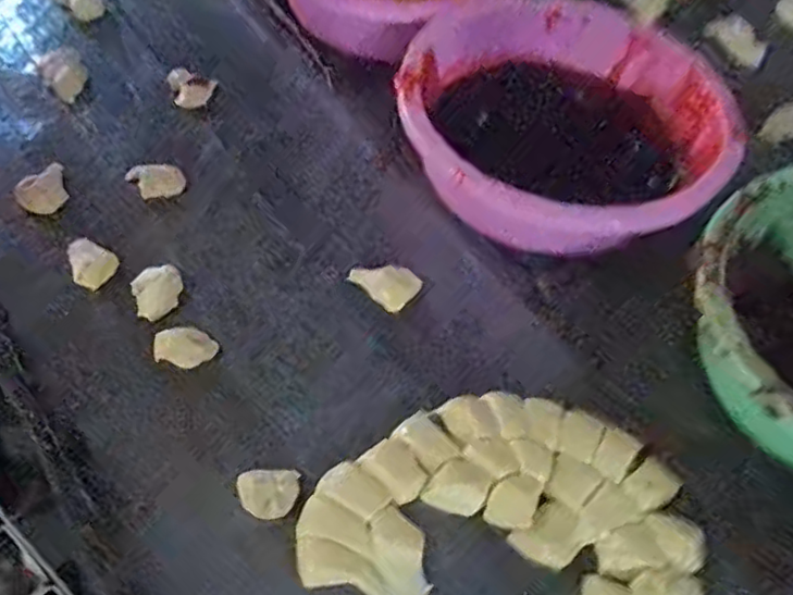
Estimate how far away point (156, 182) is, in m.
0.83
